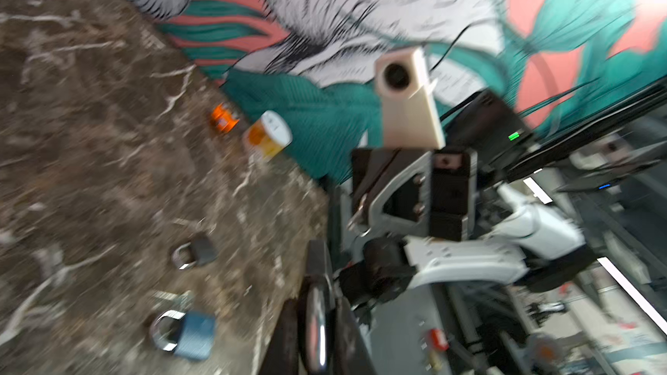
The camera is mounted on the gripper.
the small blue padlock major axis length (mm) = 62
